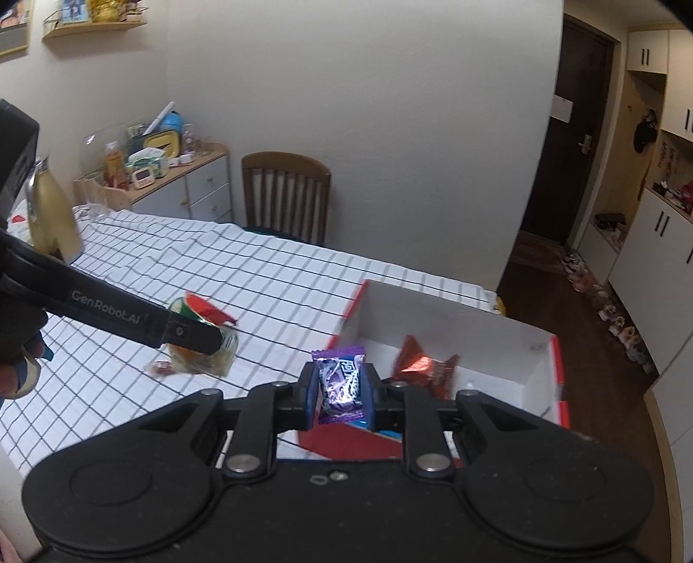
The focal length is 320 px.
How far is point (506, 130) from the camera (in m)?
0.958
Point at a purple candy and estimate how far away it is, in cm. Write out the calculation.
Pixel: (338, 366)
Edges: (338, 349), (345, 421)
Span in pixels = √((345 - 338)² + (421 - 349)²) = 72 px
True span ≈ 3.1 cm
Distance = focal length · true span / span in pixels = 320 · 3.1 / 72 = 13.8 cm
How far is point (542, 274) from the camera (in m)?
2.156
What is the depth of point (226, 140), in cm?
125.8
